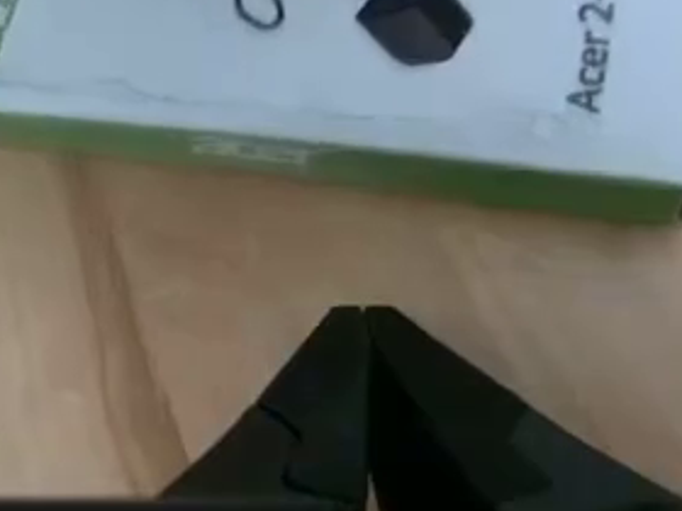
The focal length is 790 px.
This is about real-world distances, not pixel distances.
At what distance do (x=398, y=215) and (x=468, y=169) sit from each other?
0.49 inches

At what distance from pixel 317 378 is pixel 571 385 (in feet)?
0.13

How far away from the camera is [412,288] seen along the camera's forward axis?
0.11 meters

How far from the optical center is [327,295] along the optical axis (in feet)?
0.38

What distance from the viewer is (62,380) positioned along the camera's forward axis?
11.9 cm

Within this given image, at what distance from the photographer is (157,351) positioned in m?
0.12

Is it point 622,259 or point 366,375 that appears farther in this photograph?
point 622,259

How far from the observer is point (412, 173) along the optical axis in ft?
0.37

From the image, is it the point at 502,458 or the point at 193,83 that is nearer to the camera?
the point at 502,458

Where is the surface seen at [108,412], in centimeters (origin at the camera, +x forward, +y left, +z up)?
(11.6, 3.4, -2.3)

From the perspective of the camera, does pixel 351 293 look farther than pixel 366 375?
Yes

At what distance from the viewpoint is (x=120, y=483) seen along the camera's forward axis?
0.12 m

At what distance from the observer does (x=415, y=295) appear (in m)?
0.11

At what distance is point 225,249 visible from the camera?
11.9 centimetres

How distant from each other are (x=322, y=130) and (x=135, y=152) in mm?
34

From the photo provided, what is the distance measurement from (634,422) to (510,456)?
4.2 centimetres

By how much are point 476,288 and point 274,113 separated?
3.8 cm

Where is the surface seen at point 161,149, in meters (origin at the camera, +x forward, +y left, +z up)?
(0.124, 0.029, 0.017)

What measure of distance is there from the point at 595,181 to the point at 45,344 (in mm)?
84

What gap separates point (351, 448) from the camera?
0.221 feet

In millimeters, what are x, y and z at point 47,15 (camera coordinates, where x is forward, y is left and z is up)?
(128, 50, 41)
